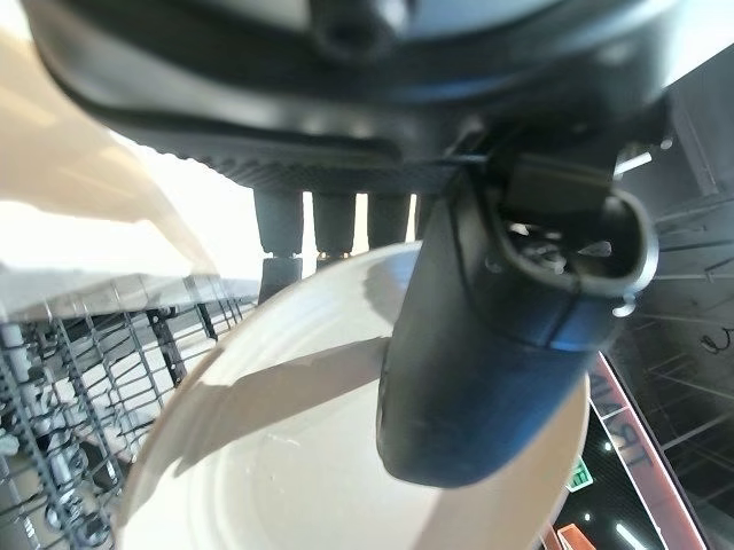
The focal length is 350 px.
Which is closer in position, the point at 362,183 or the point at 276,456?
the point at 362,183

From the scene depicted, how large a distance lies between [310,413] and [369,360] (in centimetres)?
3.1

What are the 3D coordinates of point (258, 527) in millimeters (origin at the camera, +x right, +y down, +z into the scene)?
(-49, 94, 138)

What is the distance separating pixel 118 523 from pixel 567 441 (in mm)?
184

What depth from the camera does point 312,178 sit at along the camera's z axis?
0.246ft

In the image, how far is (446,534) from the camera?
0.165 meters

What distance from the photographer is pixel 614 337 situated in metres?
0.062

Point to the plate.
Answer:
(309, 470)

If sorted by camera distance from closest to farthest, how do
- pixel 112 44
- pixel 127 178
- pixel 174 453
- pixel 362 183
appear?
pixel 112 44
pixel 362 183
pixel 174 453
pixel 127 178

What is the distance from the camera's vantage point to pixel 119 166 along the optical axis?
0.478 feet

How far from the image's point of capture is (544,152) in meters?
0.057

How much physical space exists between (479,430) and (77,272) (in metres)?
0.162

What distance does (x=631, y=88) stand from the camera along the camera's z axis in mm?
52

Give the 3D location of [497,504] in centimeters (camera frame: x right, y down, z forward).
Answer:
(5.7, 10.5, 17.1)

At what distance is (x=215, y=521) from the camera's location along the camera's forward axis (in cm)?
13.0

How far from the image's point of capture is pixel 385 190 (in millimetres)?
81

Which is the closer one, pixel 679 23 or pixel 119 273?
pixel 679 23

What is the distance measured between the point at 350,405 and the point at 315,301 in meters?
0.056
